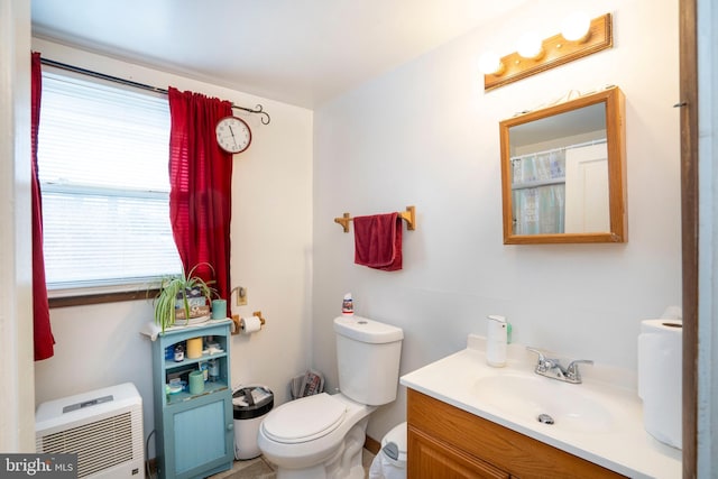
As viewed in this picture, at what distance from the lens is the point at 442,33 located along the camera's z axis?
64.1 inches

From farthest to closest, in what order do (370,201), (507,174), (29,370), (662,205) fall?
(370,201)
(507,174)
(662,205)
(29,370)

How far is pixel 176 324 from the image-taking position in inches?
70.9

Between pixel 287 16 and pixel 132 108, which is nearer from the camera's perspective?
pixel 287 16

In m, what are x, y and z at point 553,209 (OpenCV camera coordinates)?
(0.75, -0.12, 1.29)

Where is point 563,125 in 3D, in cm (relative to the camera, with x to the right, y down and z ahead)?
(77, -43, 126)

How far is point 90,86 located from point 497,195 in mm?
2116

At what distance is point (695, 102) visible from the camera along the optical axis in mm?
435

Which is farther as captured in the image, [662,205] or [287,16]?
[287,16]

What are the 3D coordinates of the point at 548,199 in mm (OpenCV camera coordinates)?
(733, -157, 1310)

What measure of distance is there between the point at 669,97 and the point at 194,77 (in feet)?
7.55

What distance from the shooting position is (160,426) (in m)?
1.78

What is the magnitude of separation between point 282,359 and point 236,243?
0.90m

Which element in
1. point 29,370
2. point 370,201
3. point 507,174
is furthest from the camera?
point 370,201

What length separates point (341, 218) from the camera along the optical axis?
231 cm

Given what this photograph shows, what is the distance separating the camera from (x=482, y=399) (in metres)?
1.21

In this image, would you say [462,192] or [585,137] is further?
[462,192]

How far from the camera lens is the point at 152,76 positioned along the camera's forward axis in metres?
1.94

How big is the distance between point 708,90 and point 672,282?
3.05ft

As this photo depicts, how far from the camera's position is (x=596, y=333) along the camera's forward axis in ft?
4.03

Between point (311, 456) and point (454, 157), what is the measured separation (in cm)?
155

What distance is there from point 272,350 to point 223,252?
800 millimetres

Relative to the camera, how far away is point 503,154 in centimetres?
142
